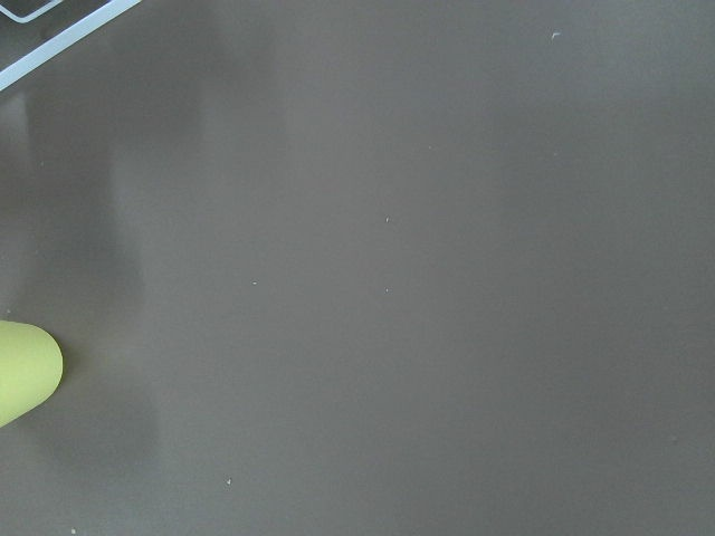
Estimate how far point x=89, y=460 lies from point x=531, y=491 in the physical scene. Use inches. Answer: 11.7
depth of point x=531, y=491
Use inches. Answer: 13.7
From the camera, how far is point x=391, y=369 in inches? Answer: 13.9
